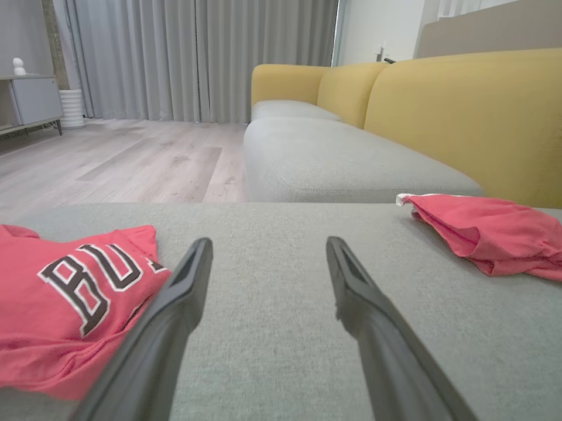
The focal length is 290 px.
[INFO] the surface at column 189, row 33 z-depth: 324.0 cm.
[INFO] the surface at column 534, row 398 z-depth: 18.7 cm.
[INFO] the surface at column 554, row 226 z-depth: 33.0 cm.
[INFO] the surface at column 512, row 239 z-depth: 29.8 cm.
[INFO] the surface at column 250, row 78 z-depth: 350.1 cm.
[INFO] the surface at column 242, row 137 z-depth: 281.0 cm.
